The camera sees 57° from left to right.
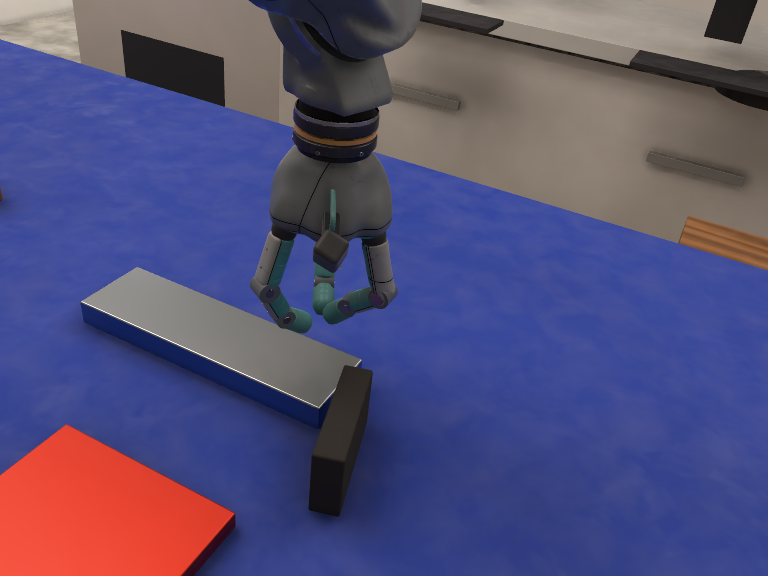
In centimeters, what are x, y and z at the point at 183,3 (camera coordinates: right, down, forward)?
(-40.8, -57.9, 143.9)

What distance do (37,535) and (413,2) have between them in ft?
1.385

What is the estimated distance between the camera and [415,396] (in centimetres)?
63.2

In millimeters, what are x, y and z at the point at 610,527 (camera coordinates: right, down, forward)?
(171, 181, 534)

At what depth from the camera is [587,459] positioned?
0.590 metres

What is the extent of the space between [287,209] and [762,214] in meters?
1.989

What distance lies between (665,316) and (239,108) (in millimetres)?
1034

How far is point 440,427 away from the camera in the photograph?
0.603 meters

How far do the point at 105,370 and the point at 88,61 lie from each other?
4.123ft

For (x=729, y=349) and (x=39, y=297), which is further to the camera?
(x=729, y=349)

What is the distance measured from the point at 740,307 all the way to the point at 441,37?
1703 millimetres

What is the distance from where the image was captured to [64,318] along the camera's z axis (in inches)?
26.49

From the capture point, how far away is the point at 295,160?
19.47 inches

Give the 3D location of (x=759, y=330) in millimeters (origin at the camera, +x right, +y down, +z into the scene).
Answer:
(412, 47, 775)

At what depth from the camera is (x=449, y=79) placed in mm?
2334

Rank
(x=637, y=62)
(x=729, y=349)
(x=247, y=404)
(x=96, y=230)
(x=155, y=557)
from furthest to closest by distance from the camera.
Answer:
(x=637, y=62) > (x=96, y=230) > (x=729, y=349) > (x=247, y=404) > (x=155, y=557)

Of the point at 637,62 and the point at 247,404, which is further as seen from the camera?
the point at 637,62

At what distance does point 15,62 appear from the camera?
4.051 ft

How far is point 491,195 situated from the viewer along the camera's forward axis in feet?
3.238

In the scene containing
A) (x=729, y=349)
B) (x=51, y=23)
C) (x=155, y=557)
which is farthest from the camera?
(x=51, y=23)

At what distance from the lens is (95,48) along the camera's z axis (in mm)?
1607

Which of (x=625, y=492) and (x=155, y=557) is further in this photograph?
(x=625, y=492)

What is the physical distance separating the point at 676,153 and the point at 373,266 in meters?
1.859
